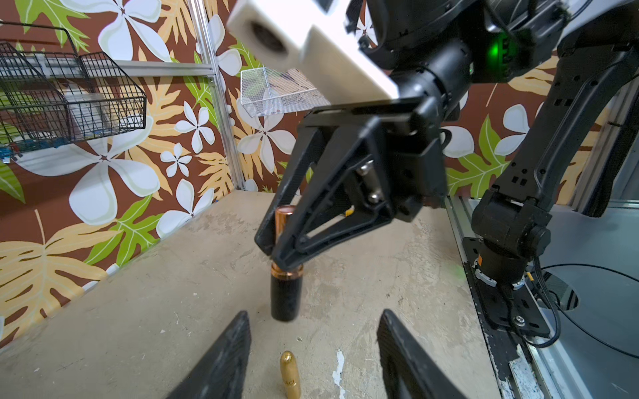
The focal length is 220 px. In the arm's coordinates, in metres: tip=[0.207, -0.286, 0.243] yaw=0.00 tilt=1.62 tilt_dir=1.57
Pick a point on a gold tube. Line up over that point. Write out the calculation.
Gold tube: pixel (289, 370)
Going straight down, the gripper lands: below the image
Error right in the image ~ -0.047 m
Error up in the image ~ 0.085 m
Image right, in the arm's axes = (cos(yaw), sin(yaw)) = (cos(0.00), sin(0.00)) = (1.000, 0.000)
Image up, in the arm's axes = (-sin(yaw), cos(yaw)) = (0.000, 1.000)
Move = error right * image right + error up * image up = -0.047 * (1.000, 0.000) + 0.085 * (0.000, 1.000) = (-0.047, 0.085) m
Goal = tip + move = (0.207, -0.286) + (-0.047, 0.085) = (0.160, -0.201) m
Distance to move = sqrt((-0.047)**2 + 0.085**2) = 0.097 m
Lined up before moving (within 0.02 m)? 0.097 >= 0.02, so no
